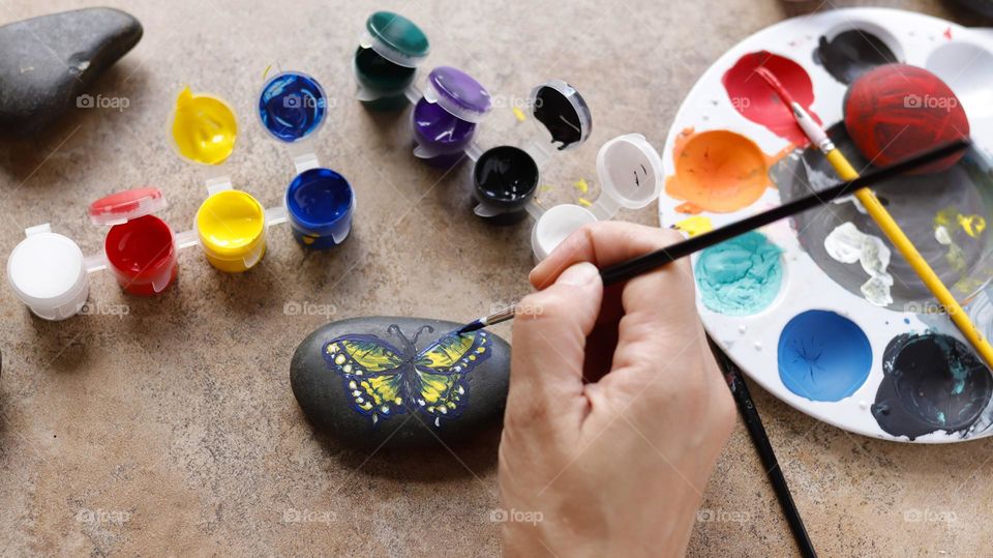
Which of the purple paint jar at x=448, y=116 and the paintbrush with black handle at x=739, y=227 is the camera farther from?
A. the purple paint jar
B. the paintbrush with black handle
A

how far is the paintbrush with black handle at x=739, y=227 from the small paint jar at x=524, y=164 in real life
A. 0.26 m
B. 0.52 m
C. 1.07 m
D. 0.13 m
D

Estimate the distance that separates the gray stone at x=399, y=382 and the point at x=927, y=183.
A. 0.22 m
B. 0.36 m
A

Looking at this photo, what's the depth of the red paint jar at x=138, y=240?
A. 1.02 m
B. 0.47 m
B

What's the camera depth reading for the gray stone at x=399, y=382?
A. 0.46 m
B. 0.31 m
A

Please tell me the depth of the small paint jar at x=524, y=164 as seen from the camera.
A. 0.26 m
B. 0.49 m
C. 0.92 m
B

